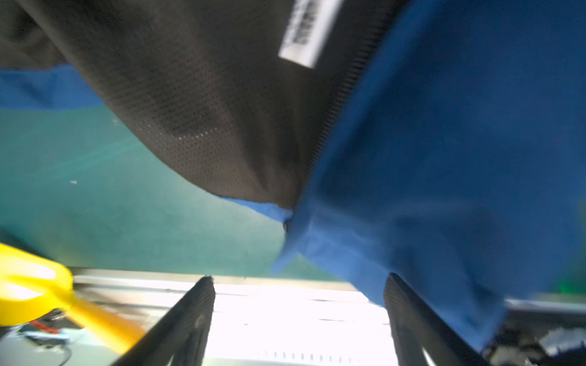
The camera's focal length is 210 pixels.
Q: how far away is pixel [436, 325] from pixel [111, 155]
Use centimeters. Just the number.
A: 20.7
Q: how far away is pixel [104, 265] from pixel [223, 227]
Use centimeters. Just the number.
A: 13.9
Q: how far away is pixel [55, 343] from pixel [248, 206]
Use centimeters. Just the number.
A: 36.6
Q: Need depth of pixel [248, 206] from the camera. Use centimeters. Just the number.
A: 15.4
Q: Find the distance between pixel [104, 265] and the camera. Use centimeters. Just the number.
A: 21.0
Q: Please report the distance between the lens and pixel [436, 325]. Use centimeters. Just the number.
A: 6.8
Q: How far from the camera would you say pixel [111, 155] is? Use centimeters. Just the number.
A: 15.2
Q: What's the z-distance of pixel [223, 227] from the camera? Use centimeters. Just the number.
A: 17.5
